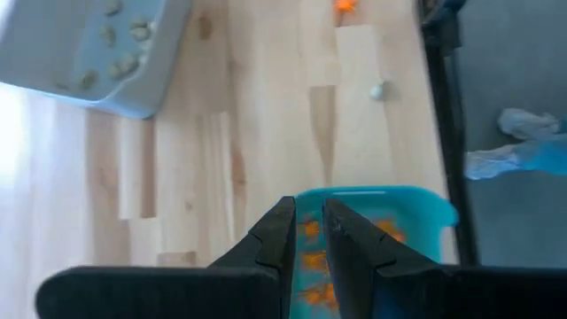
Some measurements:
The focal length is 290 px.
the teal tray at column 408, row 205 distance from lens (cm): 26
the teal tray left-right offset from the fingertips (cm): right by 10
